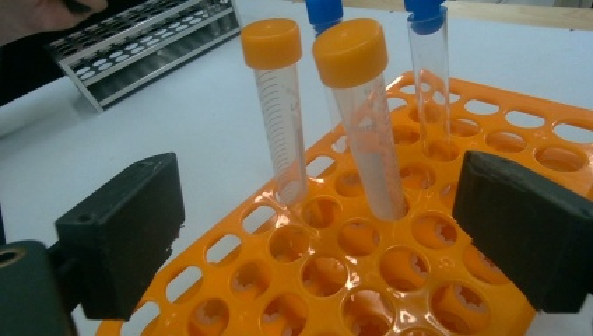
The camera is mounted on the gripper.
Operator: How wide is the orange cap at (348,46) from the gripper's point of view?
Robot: 1.9 centimeters
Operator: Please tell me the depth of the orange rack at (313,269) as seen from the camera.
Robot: 13.2 centimeters
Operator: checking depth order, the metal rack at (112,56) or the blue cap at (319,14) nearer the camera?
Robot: The blue cap
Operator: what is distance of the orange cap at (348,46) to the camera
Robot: 8.1 centimeters
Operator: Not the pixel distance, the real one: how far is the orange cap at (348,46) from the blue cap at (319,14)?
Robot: 6.0 centimeters
